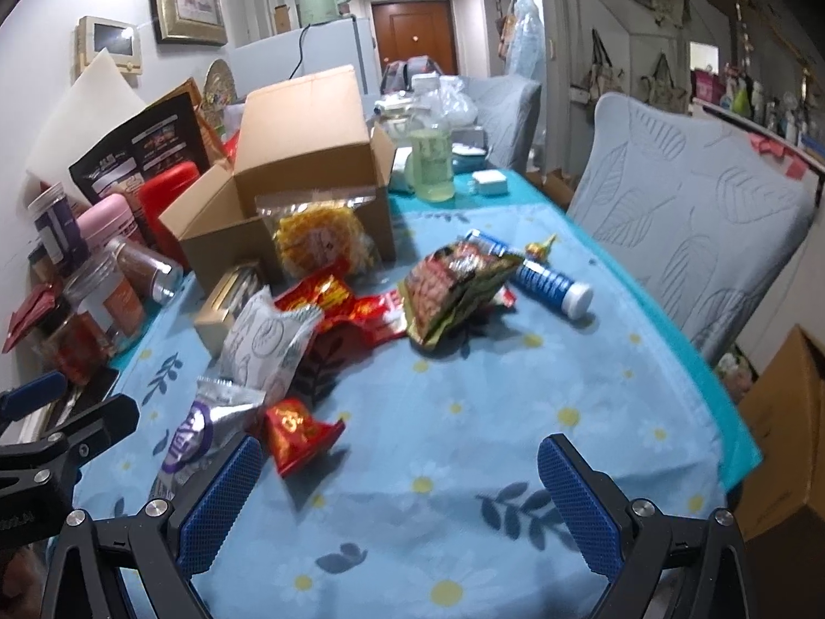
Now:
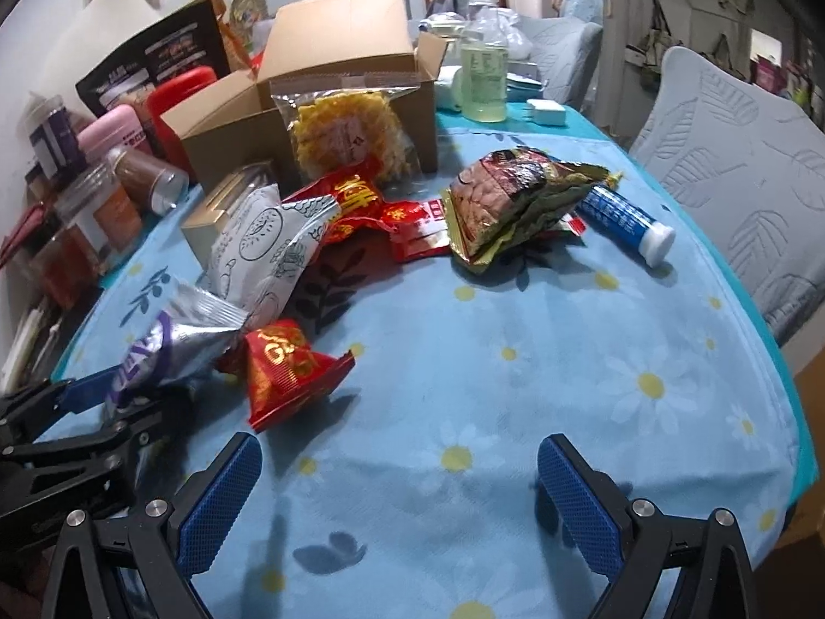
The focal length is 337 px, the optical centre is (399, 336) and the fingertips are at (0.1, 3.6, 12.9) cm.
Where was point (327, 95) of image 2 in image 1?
[301, 209]
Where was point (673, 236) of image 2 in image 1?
[591, 292]
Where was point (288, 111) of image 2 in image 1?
[272, 224]
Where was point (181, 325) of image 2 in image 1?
[215, 408]
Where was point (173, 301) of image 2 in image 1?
[201, 393]
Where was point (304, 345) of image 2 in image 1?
[309, 416]
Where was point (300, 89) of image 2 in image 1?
[280, 202]
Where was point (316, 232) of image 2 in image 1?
[308, 333]
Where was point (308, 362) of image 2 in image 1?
[313, 428]
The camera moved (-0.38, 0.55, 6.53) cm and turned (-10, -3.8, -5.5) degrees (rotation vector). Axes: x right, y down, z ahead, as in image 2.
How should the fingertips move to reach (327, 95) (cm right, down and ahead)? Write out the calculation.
Match in image 1: (301, 209)
Lens distortion: too large to triangulate
Depth by eye ≈ 19.2 cm
Right of the camera ≈ -5.2 cm
Down from the camera ≈ -17.3 cm
Offset = (right, down, depth) − fingertips = (-5.2, -17.3, 19.2) − (0.1, 3.6, 12.9) = (-5.3, -20.9, 6.3) cm
If I closed now, would that point be between the fingertips? no
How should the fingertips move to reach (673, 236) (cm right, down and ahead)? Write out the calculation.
Match in image 1: (591, 292)
Lens distortion: too large to triangulate
Depth by eye ≈ 16.5 cm
Right of the camera ≈ 18.7 cm
Down from the camera ≈ -6.8 cm
Offset = (right, down, depth) − fingertips = (18.7, -6.8, 16.5) − (0.1, 3.6, 12.9) = (18.6, -10.4, 3.6) cm
If I closed now, would that point be between the fingertips? no
